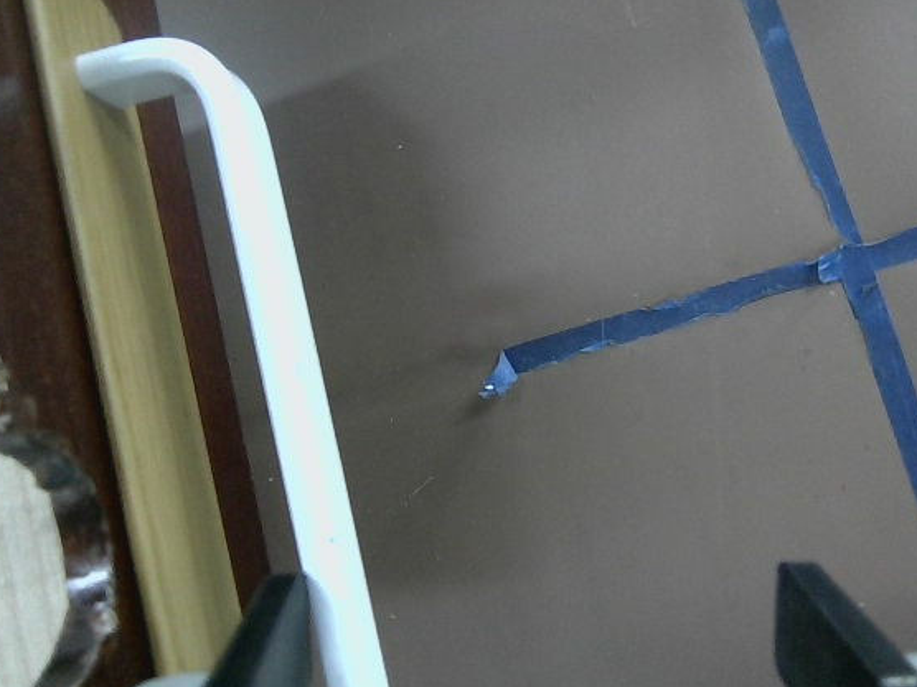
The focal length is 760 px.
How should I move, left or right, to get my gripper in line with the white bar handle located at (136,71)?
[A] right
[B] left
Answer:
B
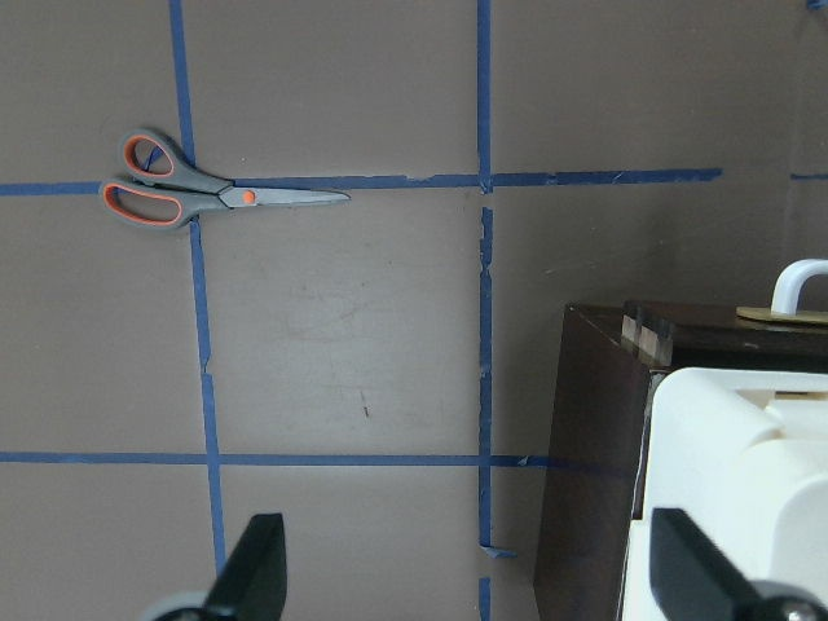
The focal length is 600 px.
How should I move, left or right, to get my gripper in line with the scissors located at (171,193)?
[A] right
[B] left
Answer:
B
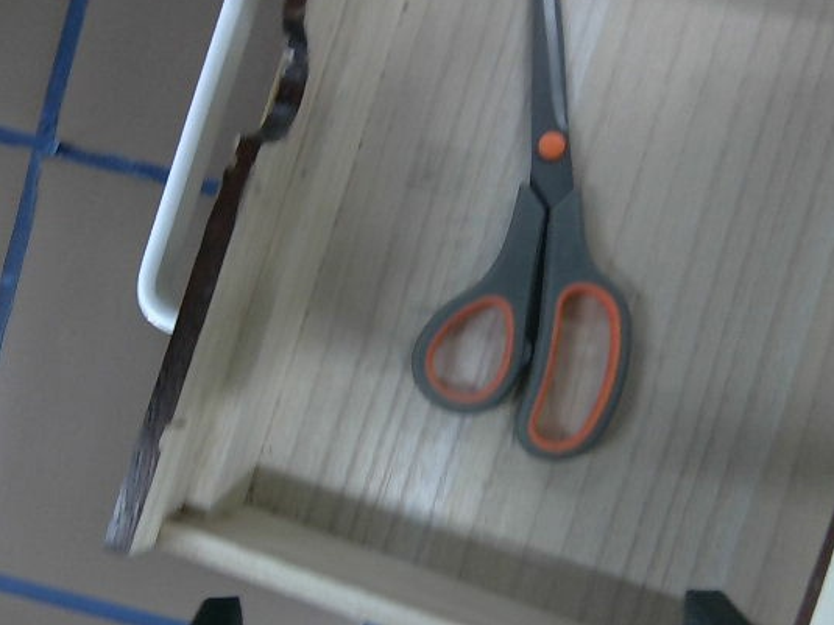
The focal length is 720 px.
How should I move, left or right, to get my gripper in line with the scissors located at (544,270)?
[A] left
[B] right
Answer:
B
